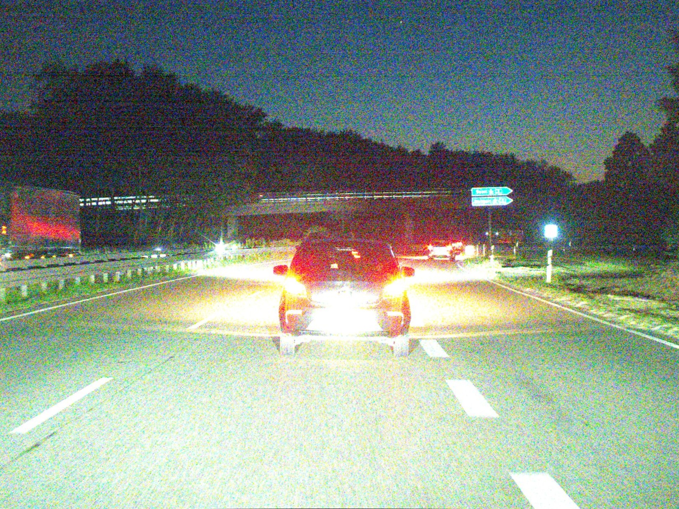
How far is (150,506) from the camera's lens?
8136 mm

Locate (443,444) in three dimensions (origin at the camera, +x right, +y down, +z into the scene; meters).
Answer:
(0.77, 1.40, 10.80)

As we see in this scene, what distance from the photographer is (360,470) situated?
9588 mm

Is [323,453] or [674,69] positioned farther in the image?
[674,69]

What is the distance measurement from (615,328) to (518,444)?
1360 cm

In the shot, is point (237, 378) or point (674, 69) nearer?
point (237, 378)

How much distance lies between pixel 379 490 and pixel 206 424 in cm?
314

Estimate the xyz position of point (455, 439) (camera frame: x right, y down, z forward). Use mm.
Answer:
(880, 1398, 11086)

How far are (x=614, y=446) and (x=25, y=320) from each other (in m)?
16.1

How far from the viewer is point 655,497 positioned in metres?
8.64

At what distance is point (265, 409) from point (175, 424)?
1.25 metres

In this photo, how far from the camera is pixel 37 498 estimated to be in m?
8.33

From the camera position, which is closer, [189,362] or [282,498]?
[282,498]

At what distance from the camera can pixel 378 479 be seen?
9.11 m

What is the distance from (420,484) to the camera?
899 centimetres

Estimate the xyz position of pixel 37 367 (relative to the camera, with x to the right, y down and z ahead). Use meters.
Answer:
(-3.38, 1.26, 16.29)

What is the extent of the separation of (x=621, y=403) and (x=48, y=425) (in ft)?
17.2

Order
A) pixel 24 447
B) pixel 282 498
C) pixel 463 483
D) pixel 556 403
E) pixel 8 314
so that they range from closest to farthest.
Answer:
pixel 282 498 → pixel 463 483 → pixel 24 447 → pixel 556 403 → pixel 8 314

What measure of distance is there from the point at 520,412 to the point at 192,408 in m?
2.87

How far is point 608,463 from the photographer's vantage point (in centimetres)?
996

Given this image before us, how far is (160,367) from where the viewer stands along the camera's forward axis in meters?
16.5

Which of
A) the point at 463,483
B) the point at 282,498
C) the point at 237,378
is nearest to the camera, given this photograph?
the point at 282,498

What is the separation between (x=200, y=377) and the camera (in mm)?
15448
